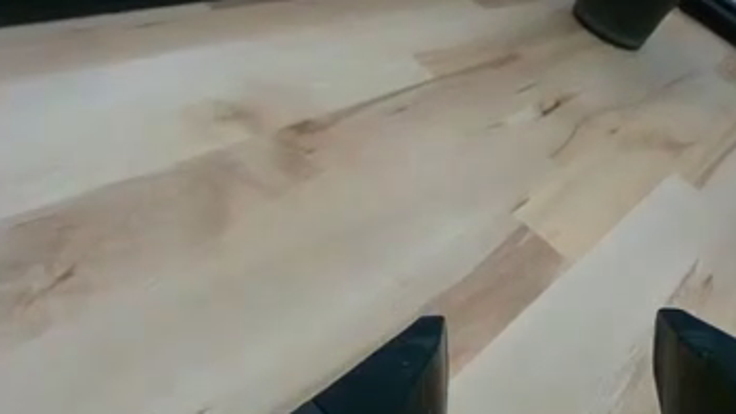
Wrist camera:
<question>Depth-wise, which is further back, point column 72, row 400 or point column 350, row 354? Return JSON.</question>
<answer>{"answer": "point column 350, row 354"}</answer>
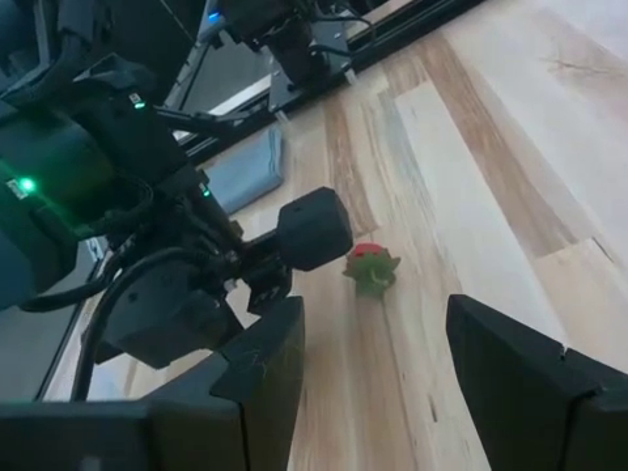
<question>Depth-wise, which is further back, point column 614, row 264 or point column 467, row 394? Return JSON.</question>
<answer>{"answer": "point column 614, row 264"}</answer>
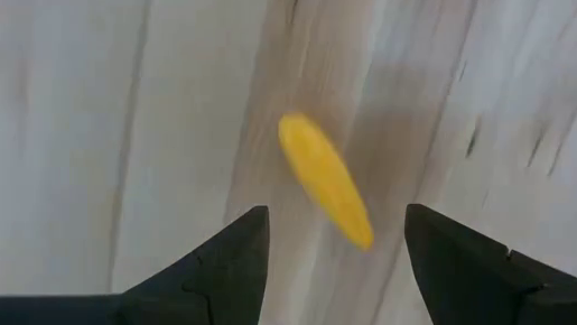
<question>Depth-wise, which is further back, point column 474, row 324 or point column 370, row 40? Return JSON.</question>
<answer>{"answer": "point column 370, row 40"}</answer>
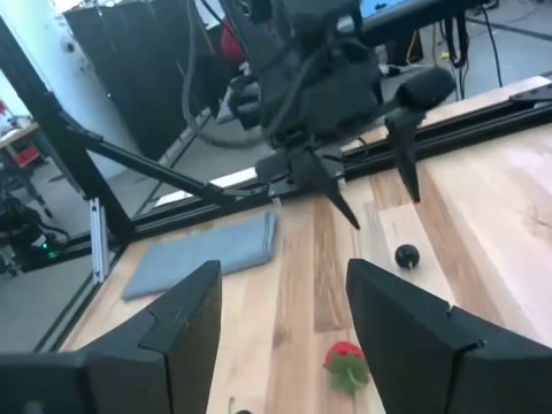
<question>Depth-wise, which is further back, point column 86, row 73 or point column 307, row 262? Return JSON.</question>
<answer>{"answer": "point column 86, row 73"}</answer>
